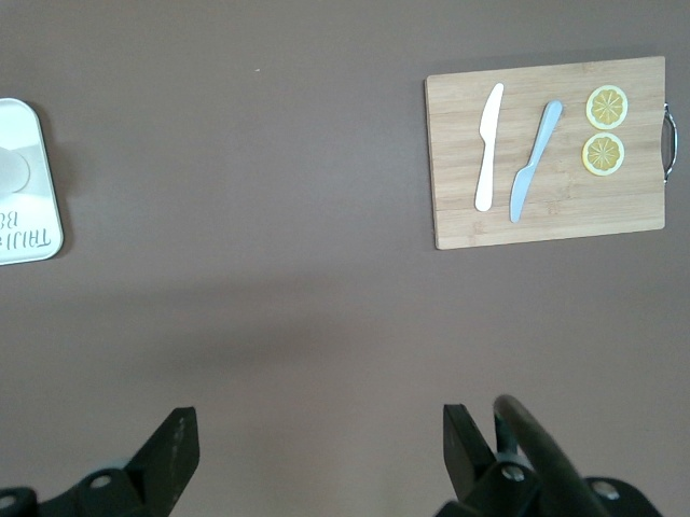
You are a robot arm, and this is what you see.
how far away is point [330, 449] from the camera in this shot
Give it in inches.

about 24.9 in

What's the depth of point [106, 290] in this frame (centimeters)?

about 59.8 cm

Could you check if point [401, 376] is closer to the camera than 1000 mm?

yes

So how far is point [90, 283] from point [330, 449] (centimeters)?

about 43.0 cm

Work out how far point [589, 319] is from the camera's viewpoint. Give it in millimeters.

about 618 mm

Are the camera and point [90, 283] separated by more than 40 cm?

yes

